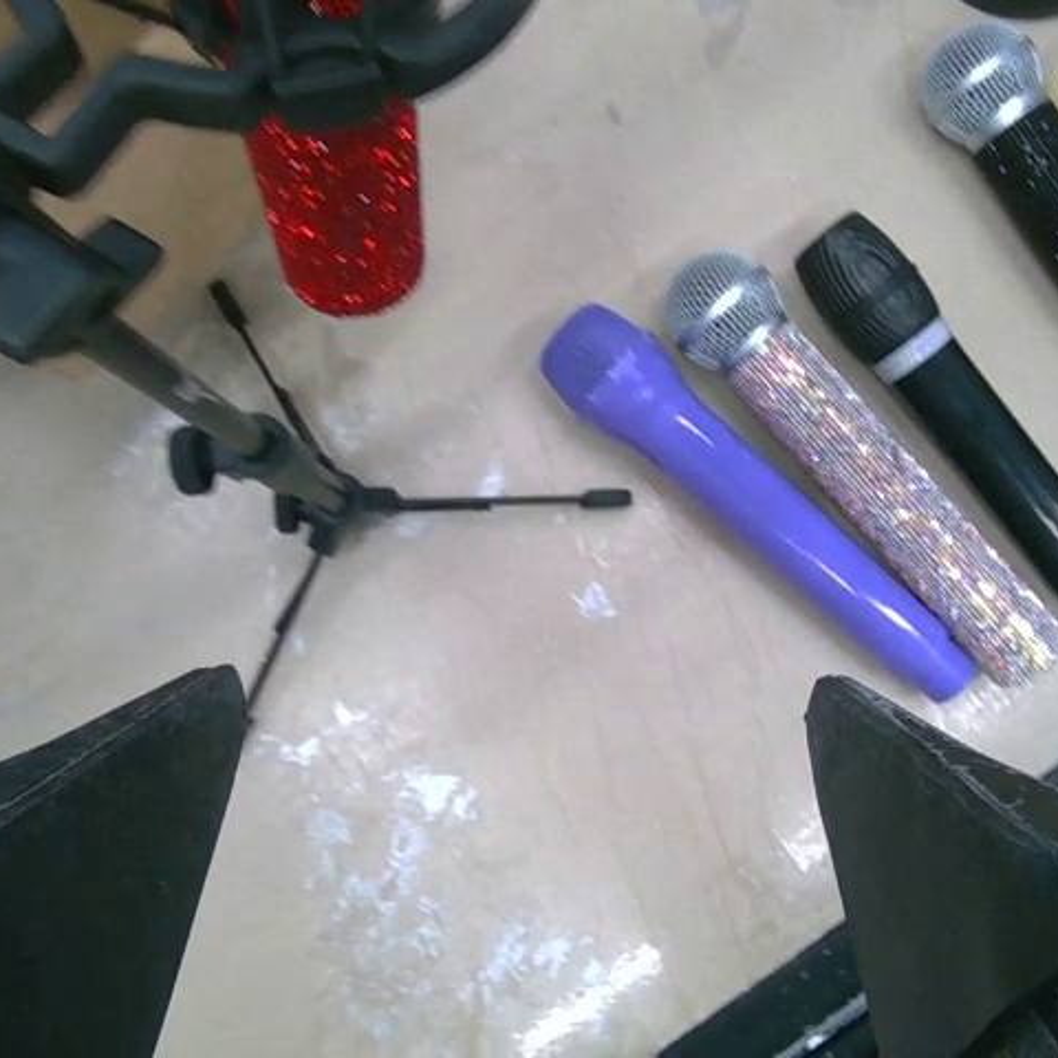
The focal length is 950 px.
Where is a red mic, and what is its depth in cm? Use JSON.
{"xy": [340, 177], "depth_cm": 21.0}
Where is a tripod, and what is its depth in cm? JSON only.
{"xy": [34, 281], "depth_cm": 12.7}
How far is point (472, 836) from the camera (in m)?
0.42
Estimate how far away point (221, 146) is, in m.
0.33
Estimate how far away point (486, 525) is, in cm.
43.4
